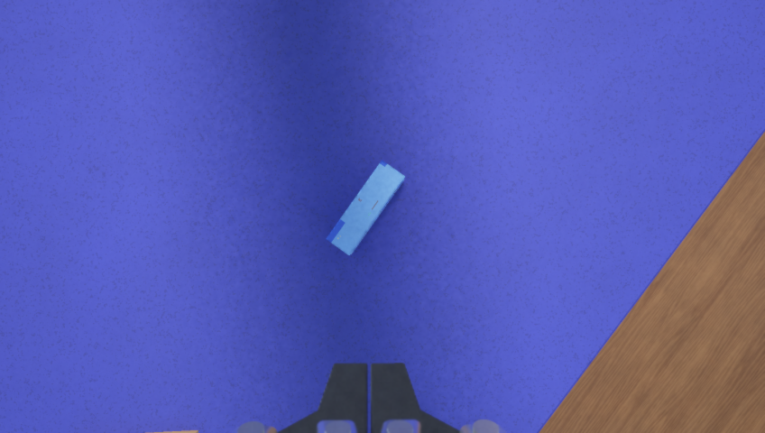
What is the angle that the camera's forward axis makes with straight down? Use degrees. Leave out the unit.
2
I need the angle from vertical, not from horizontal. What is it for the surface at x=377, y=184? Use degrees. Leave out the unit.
90
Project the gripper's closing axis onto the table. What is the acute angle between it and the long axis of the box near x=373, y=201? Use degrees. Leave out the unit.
55
